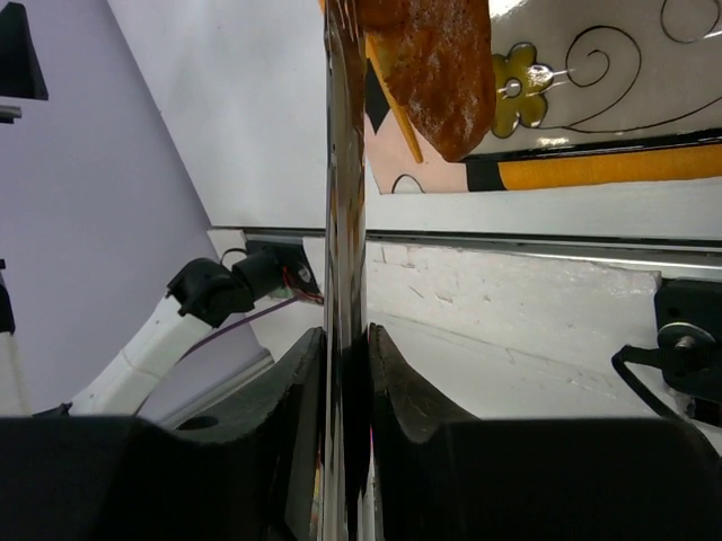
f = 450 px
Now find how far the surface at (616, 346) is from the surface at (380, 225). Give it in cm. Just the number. 22.3
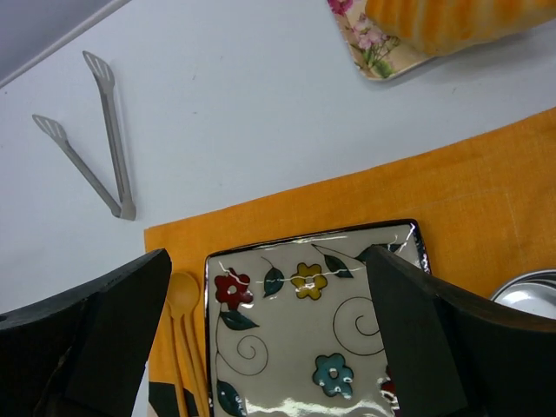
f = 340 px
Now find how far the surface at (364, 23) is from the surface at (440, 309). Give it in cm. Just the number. 33.2
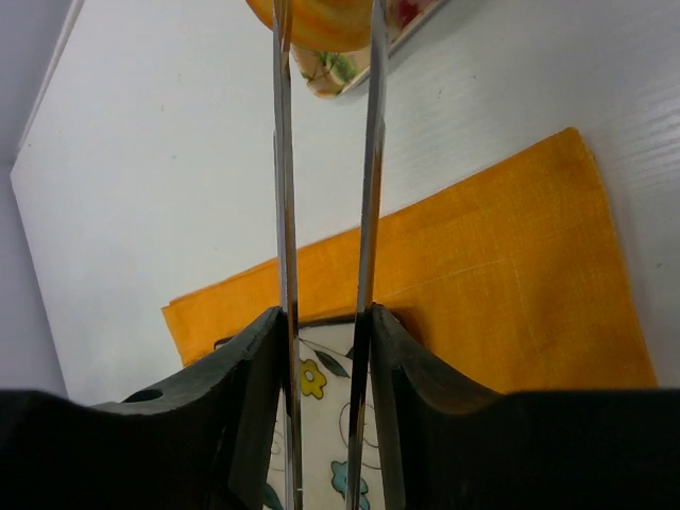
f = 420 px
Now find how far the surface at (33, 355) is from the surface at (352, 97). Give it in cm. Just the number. 89.2
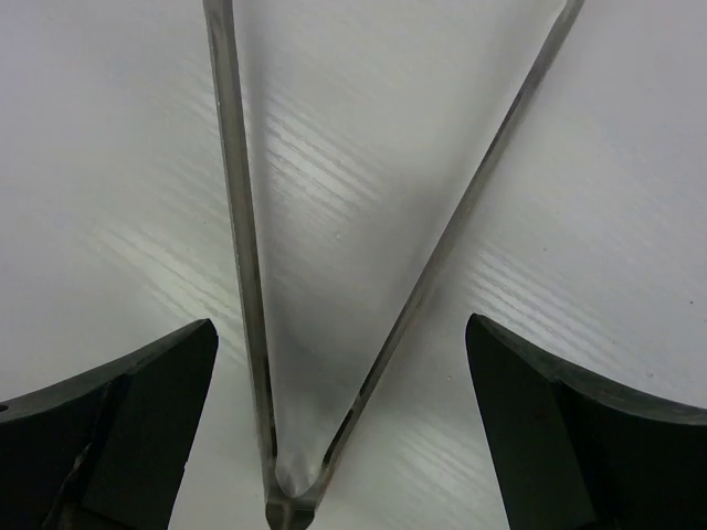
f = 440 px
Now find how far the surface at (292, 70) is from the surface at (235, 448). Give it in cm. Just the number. 15.5
